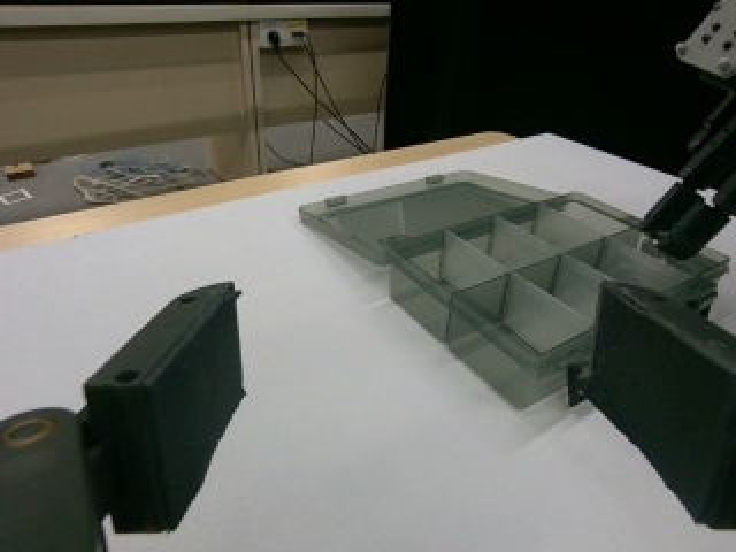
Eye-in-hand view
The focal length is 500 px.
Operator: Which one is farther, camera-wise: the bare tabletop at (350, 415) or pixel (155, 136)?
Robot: Pixel (155, 136)
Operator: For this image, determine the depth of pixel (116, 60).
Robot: Approx. 149.3 cm
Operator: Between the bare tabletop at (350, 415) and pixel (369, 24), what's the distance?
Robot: Approx. 185.5 cm
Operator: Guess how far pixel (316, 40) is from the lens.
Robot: Approx. 175.7 cm
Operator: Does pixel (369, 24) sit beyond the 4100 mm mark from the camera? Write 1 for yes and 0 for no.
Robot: 0
